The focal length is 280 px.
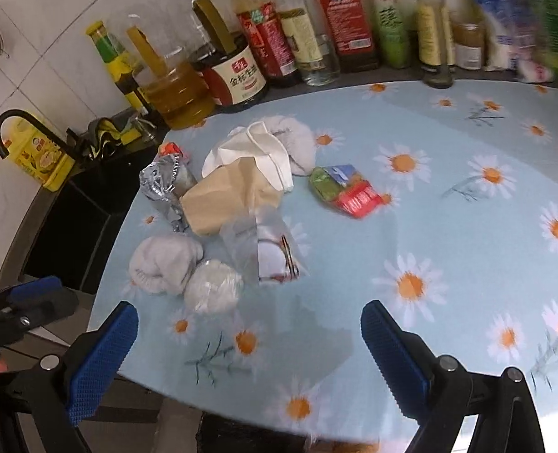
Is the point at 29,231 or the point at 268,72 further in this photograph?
the point at 29,231

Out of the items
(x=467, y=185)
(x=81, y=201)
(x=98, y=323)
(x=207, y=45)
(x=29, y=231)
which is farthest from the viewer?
(x=81, y=201)

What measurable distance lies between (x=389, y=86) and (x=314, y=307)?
332 millimetres

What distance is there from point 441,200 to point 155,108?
1.737 ft

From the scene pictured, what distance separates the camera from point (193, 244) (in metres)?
0.271

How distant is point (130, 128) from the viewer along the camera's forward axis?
1.704 ft

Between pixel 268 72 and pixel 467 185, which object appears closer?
pixel 467 185

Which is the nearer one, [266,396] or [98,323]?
[266,396]

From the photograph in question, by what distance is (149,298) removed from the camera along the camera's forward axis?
0.974ft

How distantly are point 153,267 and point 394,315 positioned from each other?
0.232 metres

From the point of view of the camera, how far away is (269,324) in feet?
0.782

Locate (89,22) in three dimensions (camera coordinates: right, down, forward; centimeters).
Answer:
(-37.2, -43.0, 35.8)

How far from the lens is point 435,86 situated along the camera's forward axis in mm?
320

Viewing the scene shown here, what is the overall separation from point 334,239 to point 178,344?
0.618ft

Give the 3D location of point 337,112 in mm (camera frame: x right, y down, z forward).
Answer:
(84, -156, 358)

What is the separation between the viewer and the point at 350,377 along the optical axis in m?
0.192

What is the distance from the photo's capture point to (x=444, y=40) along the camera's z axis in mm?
258

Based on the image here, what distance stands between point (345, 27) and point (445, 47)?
150 mm

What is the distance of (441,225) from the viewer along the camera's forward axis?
0.754 ft

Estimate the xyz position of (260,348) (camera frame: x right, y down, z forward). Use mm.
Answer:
(-14, 107, 228)

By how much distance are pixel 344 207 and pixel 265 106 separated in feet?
0.838

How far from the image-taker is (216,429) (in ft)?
1.670

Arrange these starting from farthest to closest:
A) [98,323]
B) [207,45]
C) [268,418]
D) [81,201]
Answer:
[81,201] > [207,45] > [98,323] > [268,418]
